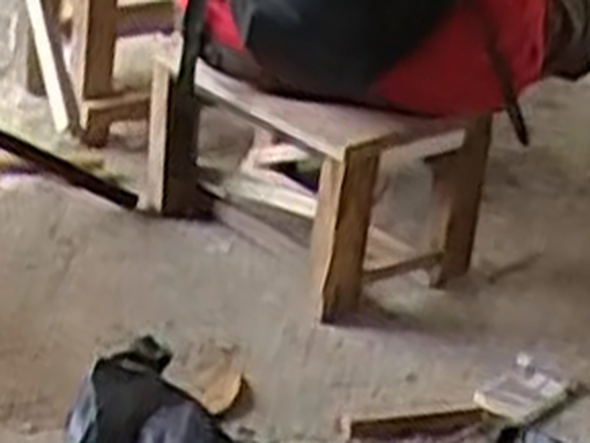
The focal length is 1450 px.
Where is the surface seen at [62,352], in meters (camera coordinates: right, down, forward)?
(-0.234, 0.132, 1.456)

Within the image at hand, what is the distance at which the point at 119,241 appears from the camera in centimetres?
162.4

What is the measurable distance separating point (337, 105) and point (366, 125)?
0.126ft

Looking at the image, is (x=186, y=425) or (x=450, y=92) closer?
(x=186, y=425)

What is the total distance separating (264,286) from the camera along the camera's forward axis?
1.61 m

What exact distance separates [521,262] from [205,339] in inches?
15.98

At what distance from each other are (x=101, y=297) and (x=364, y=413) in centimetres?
32.7

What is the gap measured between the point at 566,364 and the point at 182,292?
0.41 meters

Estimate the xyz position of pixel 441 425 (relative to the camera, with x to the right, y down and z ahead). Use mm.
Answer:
(135, 189, 1371)

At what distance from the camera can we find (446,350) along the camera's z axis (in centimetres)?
152.5

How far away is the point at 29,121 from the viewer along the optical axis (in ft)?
6.17

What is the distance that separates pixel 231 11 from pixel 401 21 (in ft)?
0.54

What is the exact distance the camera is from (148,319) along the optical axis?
5.007 feet

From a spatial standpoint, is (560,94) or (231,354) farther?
(560,94)

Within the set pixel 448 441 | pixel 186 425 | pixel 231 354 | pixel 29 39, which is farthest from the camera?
pixel 29 39

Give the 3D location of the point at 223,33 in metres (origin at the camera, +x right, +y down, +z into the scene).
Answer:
(-0.072, -0.189, 1.463)

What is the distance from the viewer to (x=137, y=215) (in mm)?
1673

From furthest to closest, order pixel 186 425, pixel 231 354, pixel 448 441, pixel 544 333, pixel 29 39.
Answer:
pixel 29 39
pixel 544 333
pixel 231 354
pixel 448 441
pixel 186 425

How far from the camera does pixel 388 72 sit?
1433 millimetres

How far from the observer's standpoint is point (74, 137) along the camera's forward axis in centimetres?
183.8

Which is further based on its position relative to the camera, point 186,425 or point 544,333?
point 544,333

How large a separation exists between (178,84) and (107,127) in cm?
27.1

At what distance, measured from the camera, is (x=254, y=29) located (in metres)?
1.41
